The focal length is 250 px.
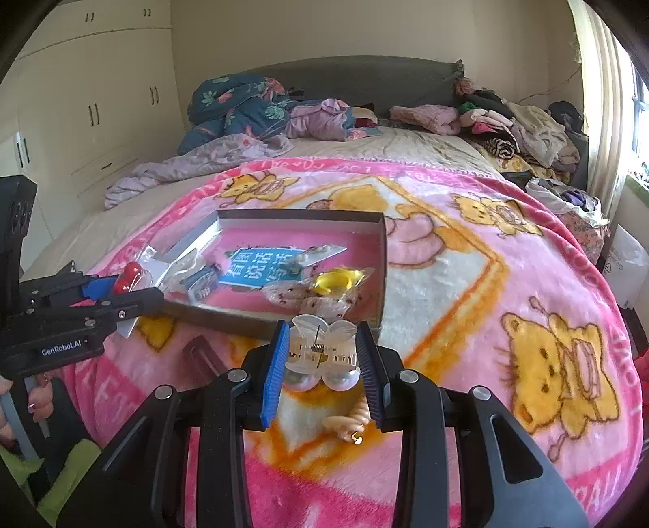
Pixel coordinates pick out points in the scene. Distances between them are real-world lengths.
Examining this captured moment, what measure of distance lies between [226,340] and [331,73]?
7.031 ft

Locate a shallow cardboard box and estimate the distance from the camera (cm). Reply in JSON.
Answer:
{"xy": [384, 260], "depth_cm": 28.5}

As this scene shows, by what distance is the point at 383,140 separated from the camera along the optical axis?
3.649 ft

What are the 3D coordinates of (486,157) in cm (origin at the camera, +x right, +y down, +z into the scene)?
(96.8, -64.1, 112.5)

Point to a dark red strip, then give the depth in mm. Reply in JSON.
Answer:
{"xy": [200, 358], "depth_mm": 215}

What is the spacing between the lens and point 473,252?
336 millimetres

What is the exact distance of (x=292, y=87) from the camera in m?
1.710

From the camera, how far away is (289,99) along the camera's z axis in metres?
1.238

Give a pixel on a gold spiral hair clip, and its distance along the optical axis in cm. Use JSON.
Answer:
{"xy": [356, 410], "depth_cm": 17.5}

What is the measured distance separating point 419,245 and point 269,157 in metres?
0.793

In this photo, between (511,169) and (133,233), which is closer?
(133,233)

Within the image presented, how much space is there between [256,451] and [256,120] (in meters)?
1.382

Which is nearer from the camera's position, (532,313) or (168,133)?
(532,313)

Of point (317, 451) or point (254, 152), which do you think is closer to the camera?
point (317, 451)

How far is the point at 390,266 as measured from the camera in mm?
328

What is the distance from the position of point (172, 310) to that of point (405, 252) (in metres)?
0.322

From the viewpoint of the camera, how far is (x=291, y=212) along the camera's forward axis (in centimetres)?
40.4

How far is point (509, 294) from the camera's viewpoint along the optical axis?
0.853ft

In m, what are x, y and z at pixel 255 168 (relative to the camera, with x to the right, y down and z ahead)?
(-0.200, -0.298, 0.695)

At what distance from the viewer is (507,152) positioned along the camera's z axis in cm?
107.2
